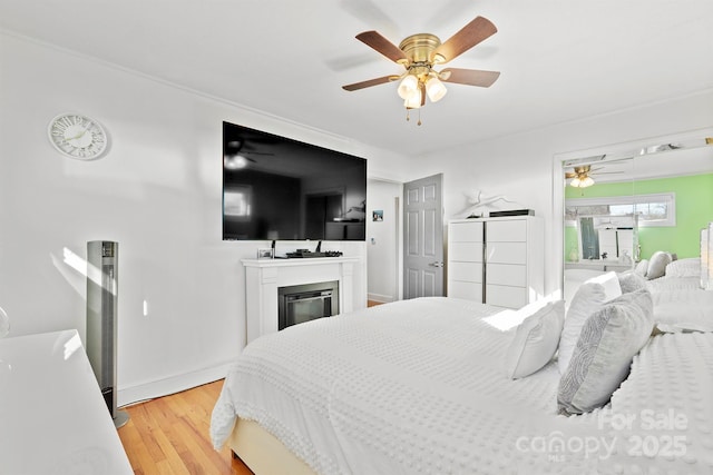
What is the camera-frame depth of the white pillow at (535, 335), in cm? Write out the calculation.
Edge pixels: (550, 301), (521, 378)
Real size parallel to the image plane ≈ 32.5 cm
Apparent size = √((550 - 521)² + (378 - 301)²) = 82 px
Focal length ≈ 320 px
Depth = focal length × real size / apparent size = 320 × 32.5 / 82 = 126.8 cm
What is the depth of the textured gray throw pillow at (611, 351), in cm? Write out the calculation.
Edge pixels: (640, 289), (567, 414)
Real size parallel to the image plane ≈ 40.9 cm
Apparent size = √((640 - 567)² + (414 - 289)²) = 145 px
Depth = focal length × real size / apparent size = 320 × 40.9 / 145 = 90.3 cm
